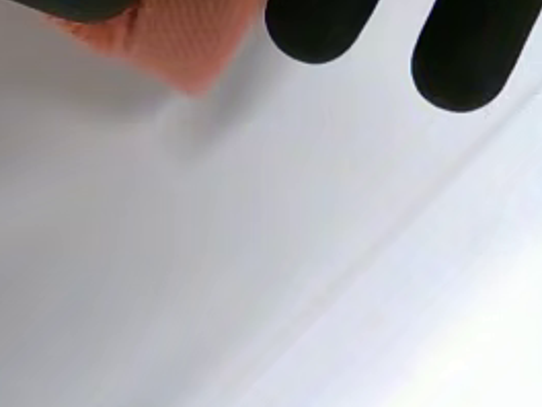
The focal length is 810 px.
The photo places pixel x=152, y=85 at a depth of 19.1 centimeters.
The straight-line distance between pixel x=504, y=194 and pixel x=333, y=79 is 8.5 centimeters.
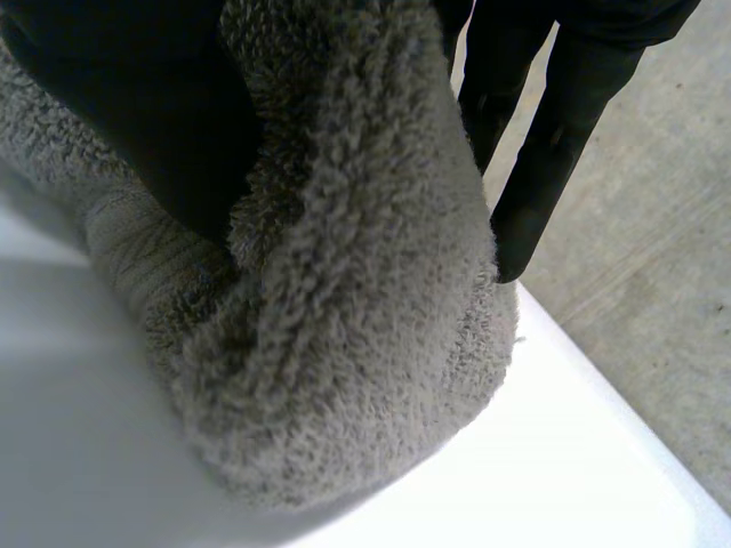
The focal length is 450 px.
The photo places pixel x=724, y=159 at a depth of 53.6 centimeters.
The straight-line distance between pixel x=724, y=159 and pixel x=604, y=125 is 14.7 centimeters.
